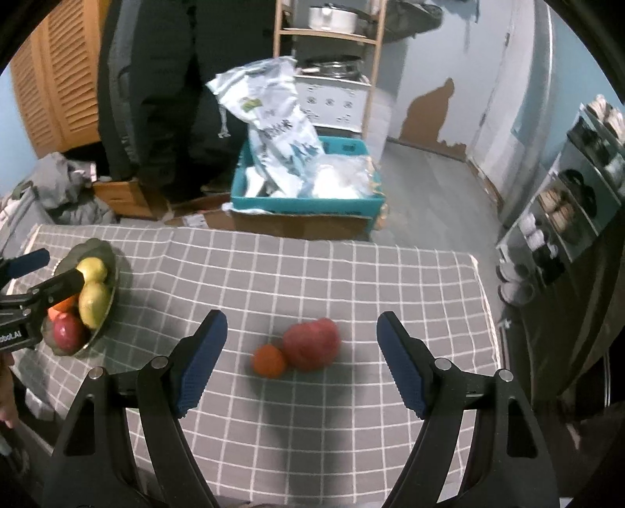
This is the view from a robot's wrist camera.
the on-screen vertical direction for getting the cloth @ 343,417 to the teal crate @ 367,207 is up
toward the larger red apple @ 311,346, the camera-relative depth direction for the teal crate @ 367,207: closer
In this photo, the way the orange @ 268,362 must go, left or right, to reach the teal crate @ 367,207 is right.
Vertical direction of the orange @ 268,362 from the teal crate @ 367,207 in the frame: down
In image terms, the vertical direction the larger red apple must move to reach the teal crate @ 367,207 is up.
the orange @ 268,362 is the destination; in depth from the camera, the teal crate @ 367,207 goes closer
